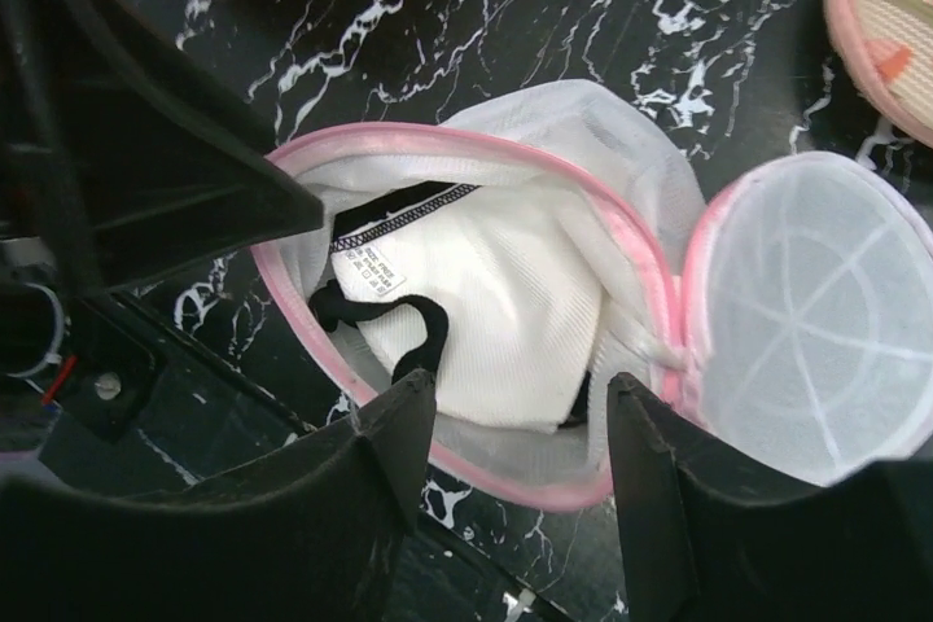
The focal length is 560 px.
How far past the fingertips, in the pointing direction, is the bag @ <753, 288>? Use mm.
86
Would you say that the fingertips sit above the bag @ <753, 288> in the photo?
no
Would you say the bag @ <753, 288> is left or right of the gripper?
right
